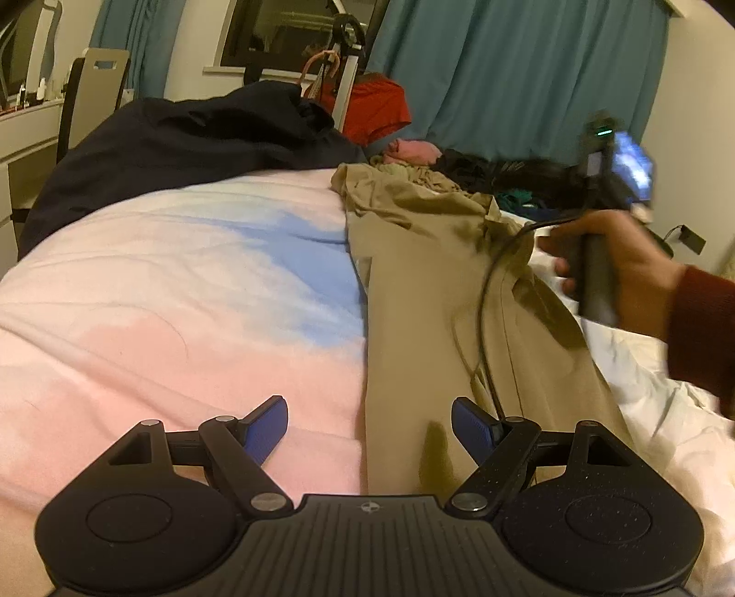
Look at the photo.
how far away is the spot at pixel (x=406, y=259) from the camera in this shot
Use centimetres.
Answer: 28.6 cm
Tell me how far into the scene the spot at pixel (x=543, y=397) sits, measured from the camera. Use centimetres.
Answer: 20.9 cm
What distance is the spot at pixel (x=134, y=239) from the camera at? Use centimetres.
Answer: 23.9 cm
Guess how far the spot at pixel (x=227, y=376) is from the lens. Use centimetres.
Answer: 17.0 cm
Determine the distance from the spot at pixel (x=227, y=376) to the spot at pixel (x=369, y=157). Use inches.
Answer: 53.1 in
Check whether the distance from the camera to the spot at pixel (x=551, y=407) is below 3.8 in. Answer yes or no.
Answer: no
